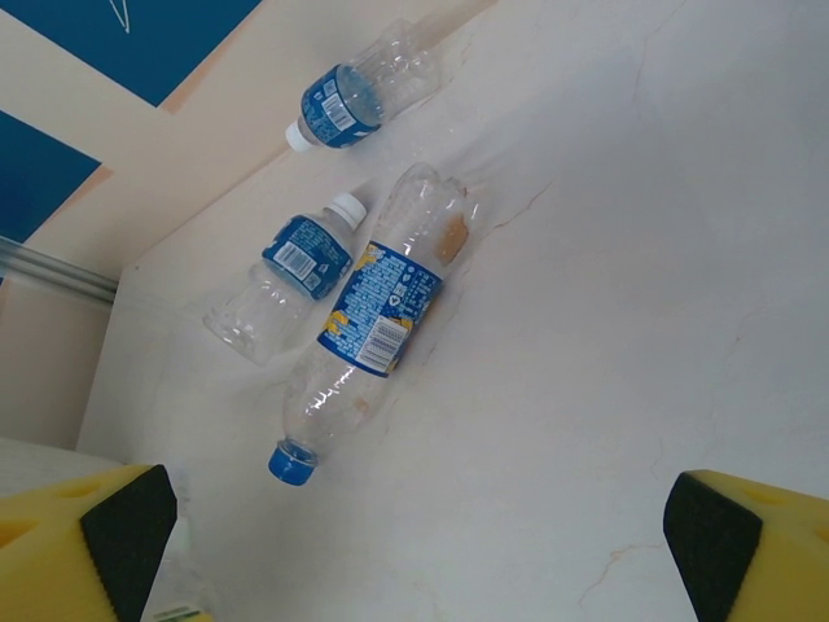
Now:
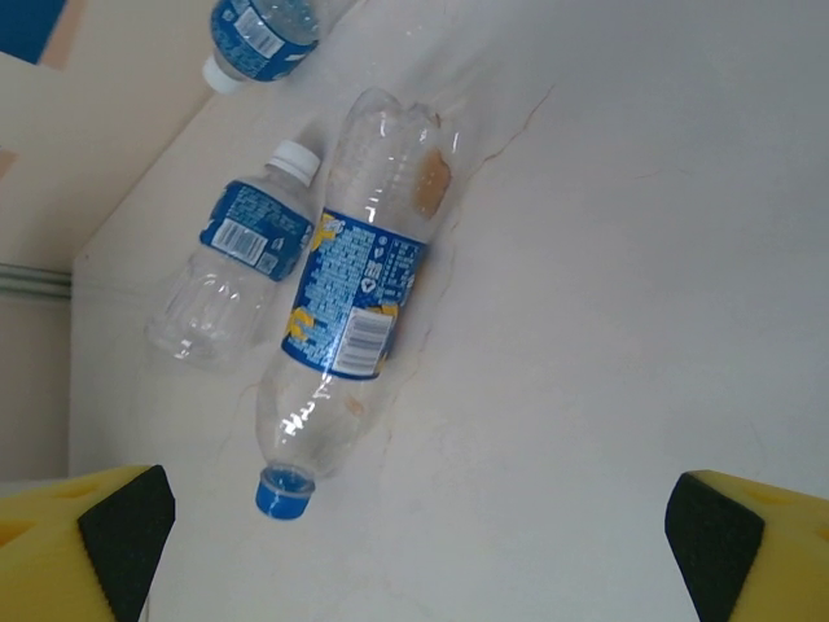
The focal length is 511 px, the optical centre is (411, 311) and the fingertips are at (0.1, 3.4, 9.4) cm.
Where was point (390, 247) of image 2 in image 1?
[416, 275]
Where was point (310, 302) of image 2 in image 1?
[347, 307]
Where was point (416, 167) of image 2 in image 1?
[444, 223]
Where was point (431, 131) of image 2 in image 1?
[458, 200]
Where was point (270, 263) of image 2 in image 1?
[314, 282]
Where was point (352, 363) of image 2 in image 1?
[371, 359]
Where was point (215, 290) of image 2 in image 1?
[268, 294]
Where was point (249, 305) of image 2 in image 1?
[289, 313]
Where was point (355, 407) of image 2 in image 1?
[361, 404]
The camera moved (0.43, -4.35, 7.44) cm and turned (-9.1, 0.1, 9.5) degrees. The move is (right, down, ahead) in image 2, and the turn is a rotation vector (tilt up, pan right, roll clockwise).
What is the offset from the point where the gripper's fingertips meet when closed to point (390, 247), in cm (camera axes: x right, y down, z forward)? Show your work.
Same point in image 1: (416, 275)
Lens distortion: small
Without the rotation = (416, 275) rotated by (9.1, -0.1, -9.5) degrees = (402, 192)
Parallax in y = 192 - 247 = -55 px
Pixels from centre = 192 - 311 = -119 px
Depth = (focal length * move down - pixels from centre * move ahead) / parallax = (511 * (-4.35) - (-119) * 7.44) / (-55) = (-2222.85 - (-885.36)) / (-55) = -1337.49 / (-55) = 24.3 cm
Right of the camera = (x - centre x) * depth / focal length = (390 - 411) * 24.3 / 511 = -1.0 cm
Down from the camera = (y - centre y) * depth / focal length = (247 - 311) * 24.3 / 511 = -3.0 cm
From the fingertips = (right, down, depth) - fingertips = (-1.0, -3.0, 24.3) - (0.1, 3.4, 9.4) = (-1.1, -6.4, 14.9) cm
Between the fingers? no
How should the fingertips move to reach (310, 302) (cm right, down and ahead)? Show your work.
Same point in image 1: (347, 307)
Lens distortion: small
Without the rotation = (347, 307) rotated by (9.1, -0.1, -9.5) degrees = (339, 236)
Parallax in y = 236 - 302 = -66 px
Pixels from centre = 236 - 311 = -75 px
Depth = (focal length * move down - pixels from centre * move ahead) / parallax = (511 * (-4.35) - (-75) * 7.44) / (-66) = (-2222.85 - (-558)) / (-66) = -1664.85 / (-66) = 25.2 cm
Right of the camera = (x - centre x) * depth / focal length = (310 - 411) * 25.2 / 511 = -5.0 cm
Down from the camera = (y - centre y) * depth / focal length = (302 - 311) * 25.2 / 511 = -0.4 cm
From the fingertips = (right, down, depth) - fingertips = (-5.0, -0.4, 25.2) - (0.1, 3.4, 9.4) = (-5.1, -3.8, 15.8) cm
Between the fingers? no
